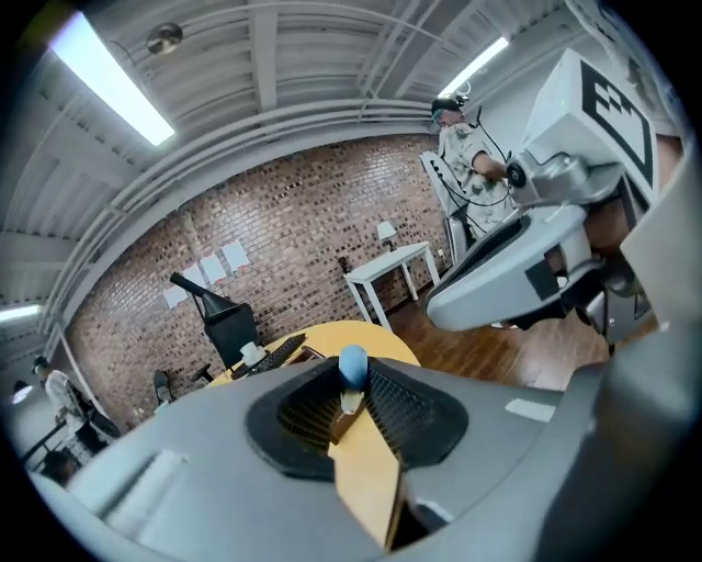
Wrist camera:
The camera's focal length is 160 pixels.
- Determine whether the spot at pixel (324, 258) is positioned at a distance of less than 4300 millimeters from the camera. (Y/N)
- Y
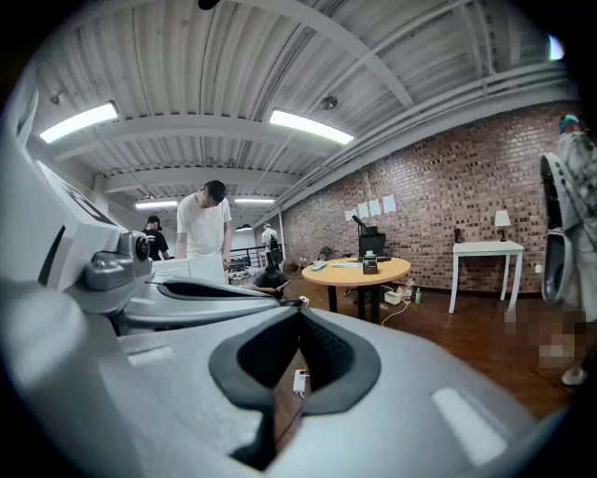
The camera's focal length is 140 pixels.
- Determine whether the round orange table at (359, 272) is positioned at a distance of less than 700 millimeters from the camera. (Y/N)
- N
